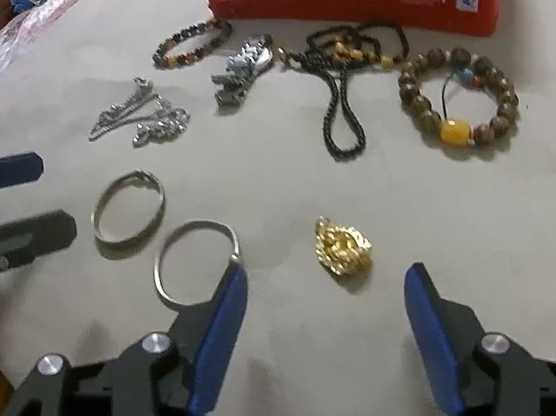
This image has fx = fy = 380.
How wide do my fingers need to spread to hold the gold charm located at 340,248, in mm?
24
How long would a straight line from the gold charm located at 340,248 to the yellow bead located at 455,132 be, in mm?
82
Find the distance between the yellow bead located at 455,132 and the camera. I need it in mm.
178
